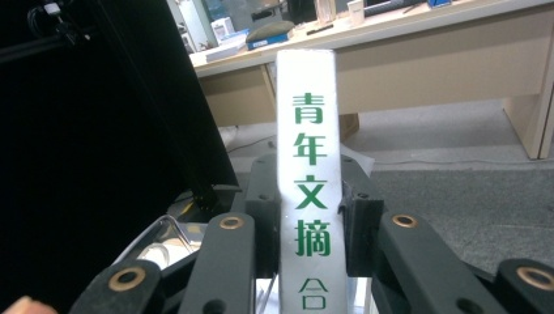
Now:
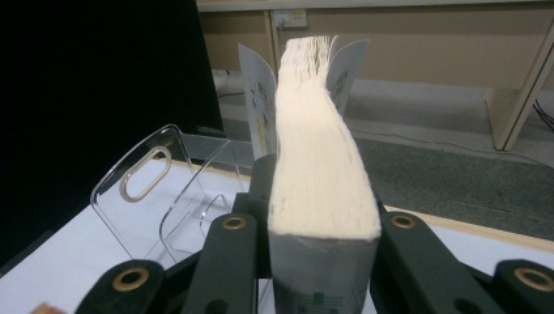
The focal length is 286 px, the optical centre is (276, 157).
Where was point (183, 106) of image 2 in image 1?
[195, 169]
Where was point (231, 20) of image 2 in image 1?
[231, 79]
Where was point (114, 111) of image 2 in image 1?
[128, 186]
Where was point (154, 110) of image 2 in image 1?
[168, 177]
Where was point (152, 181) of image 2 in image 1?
hidden
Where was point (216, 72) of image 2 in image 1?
[225, 128]
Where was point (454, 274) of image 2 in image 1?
on the gripper
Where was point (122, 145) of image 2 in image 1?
[139, 218]
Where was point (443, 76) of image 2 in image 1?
[452, 94]
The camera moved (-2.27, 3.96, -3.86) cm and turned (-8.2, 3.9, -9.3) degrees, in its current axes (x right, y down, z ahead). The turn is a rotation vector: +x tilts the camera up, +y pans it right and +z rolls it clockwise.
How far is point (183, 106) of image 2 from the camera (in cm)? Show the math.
In image 1: (195, 169)
Lens distortion: small
Without the rotation = (195, 169) rotated by (8.2, -3.9, 9.3) degrees = (175, 113)
Parallax in x = 175 − 183 = -8 px, too small to triangulate
Depth ≈ 149.1 cm
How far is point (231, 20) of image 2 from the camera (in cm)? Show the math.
In image 1: (231, 79)
Lens distortion: small
Without the rotation = (231, 79) rotated by (8.2, -3.9, 9.3) degrees = (225, 23)
Parallax in x = 225 − 231 = -6 px, too small to triangulate
Depth ≈ 159.7 cm
